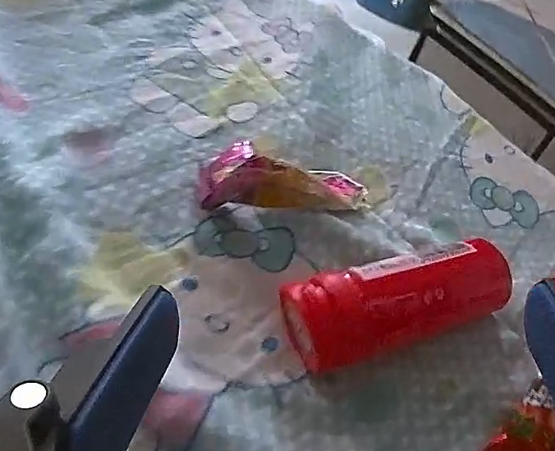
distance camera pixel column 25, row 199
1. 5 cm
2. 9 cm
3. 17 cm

3

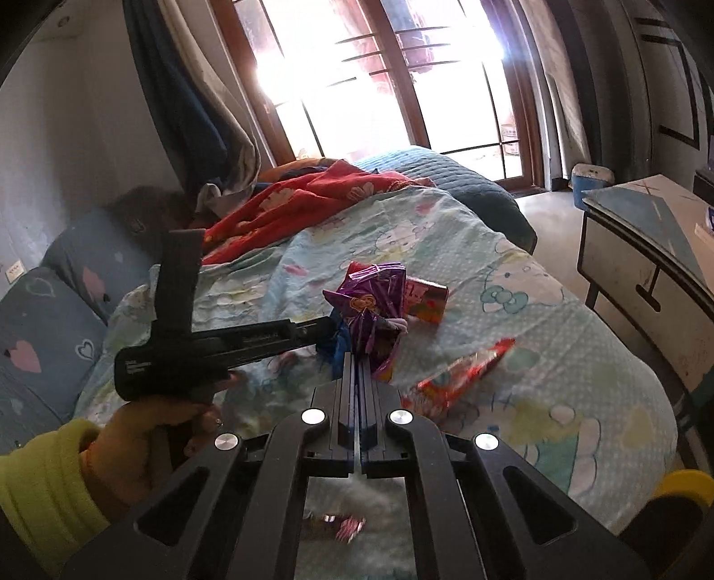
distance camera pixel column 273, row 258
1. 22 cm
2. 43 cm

2

